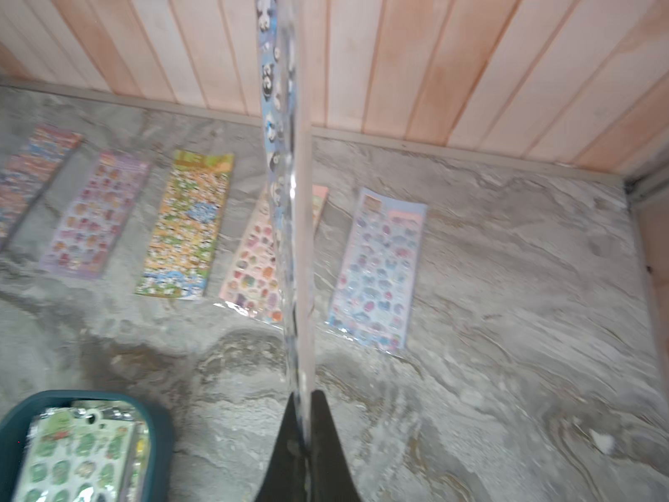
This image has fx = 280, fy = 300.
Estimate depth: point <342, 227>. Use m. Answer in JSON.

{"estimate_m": 0.405}

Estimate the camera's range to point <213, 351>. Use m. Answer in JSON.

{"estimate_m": 0.341}

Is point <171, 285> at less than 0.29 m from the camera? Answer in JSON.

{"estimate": false}

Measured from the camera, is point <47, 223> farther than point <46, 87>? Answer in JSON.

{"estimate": false}

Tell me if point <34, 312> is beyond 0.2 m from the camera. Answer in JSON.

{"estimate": true}

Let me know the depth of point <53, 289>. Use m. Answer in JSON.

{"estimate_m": 0.363}

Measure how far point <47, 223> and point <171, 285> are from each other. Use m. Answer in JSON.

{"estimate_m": 0.242}

